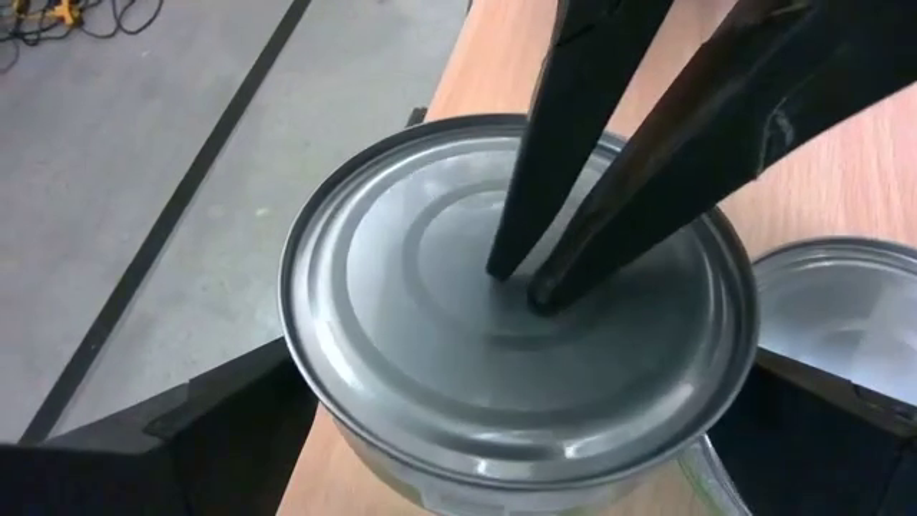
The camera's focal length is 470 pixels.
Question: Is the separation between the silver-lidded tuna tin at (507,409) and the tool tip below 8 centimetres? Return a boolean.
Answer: True

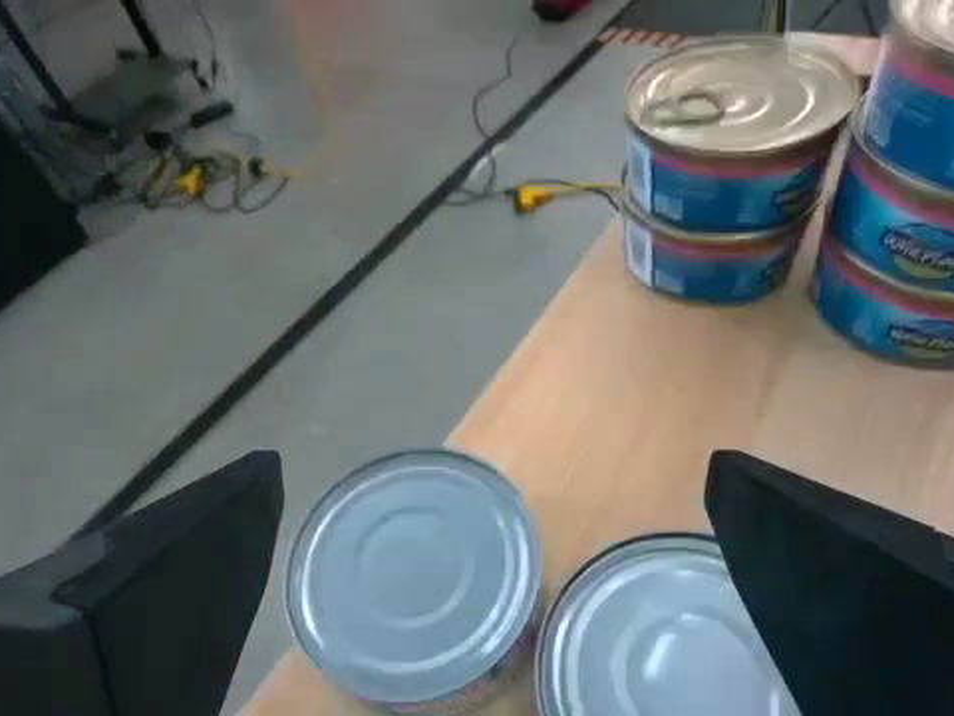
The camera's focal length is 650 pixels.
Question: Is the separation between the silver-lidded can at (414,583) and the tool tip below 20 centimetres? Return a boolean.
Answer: True

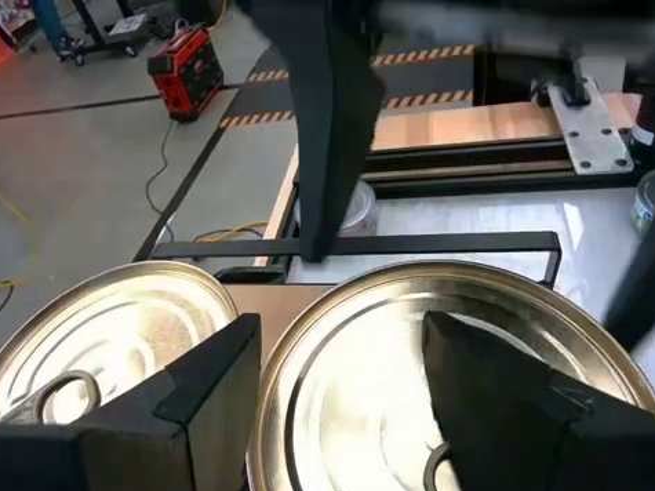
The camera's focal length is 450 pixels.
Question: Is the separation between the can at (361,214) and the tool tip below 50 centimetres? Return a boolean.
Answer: True

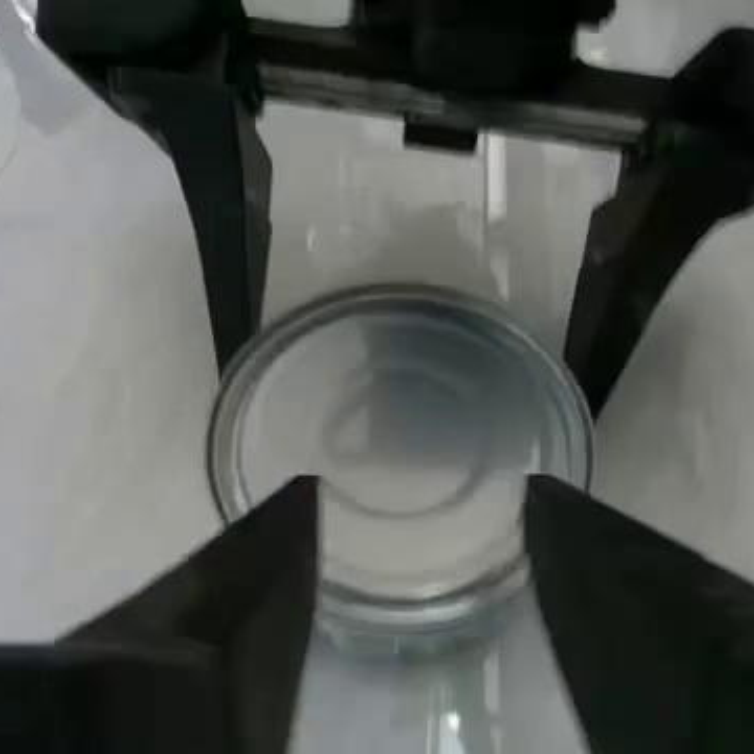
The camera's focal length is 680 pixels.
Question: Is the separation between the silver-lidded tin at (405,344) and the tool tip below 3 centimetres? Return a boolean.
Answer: False

